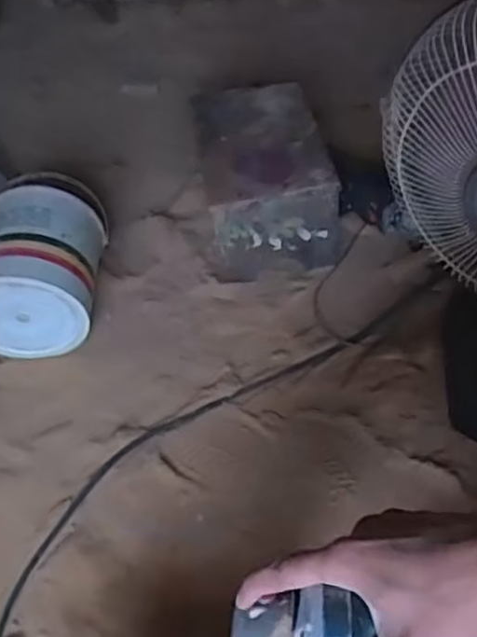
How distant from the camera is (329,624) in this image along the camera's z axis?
41.2 cm

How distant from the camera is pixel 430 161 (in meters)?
0.62

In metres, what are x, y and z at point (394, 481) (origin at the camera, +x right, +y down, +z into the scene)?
(0.186, 0.193, 0.808)

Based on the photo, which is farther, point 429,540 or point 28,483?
point 28,483

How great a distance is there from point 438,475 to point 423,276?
1.156 feet

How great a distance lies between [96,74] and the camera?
4.683ft

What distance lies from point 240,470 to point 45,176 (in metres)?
0.58

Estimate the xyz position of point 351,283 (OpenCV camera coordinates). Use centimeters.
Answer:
(18.2, -5.5, 107.0)

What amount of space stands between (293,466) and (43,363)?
1.291 ft

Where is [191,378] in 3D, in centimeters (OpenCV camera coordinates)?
(-6.5, 8.2, 95.9)

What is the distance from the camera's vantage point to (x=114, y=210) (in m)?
1.17

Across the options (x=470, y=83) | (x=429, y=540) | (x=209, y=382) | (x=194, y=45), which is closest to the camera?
(x=429, y=540)

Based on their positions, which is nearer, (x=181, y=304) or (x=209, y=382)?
(x=209, y=382)

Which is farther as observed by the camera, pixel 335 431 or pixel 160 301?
pixel 160 301

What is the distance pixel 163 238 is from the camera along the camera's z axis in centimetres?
114.2

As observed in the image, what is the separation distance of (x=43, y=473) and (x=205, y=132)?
54.6cm

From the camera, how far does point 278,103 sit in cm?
107.1

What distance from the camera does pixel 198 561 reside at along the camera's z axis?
78.2cm

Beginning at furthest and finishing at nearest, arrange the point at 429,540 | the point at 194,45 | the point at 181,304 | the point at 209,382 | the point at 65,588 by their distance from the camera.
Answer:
the point at 194,45
the point at 181,304
the point at 209,382
the point at 65,588
the point at 429,540

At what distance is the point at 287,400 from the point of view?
0.92 m

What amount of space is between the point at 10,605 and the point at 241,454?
0.30 meters

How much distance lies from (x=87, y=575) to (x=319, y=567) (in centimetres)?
45.3

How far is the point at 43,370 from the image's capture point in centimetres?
98.1
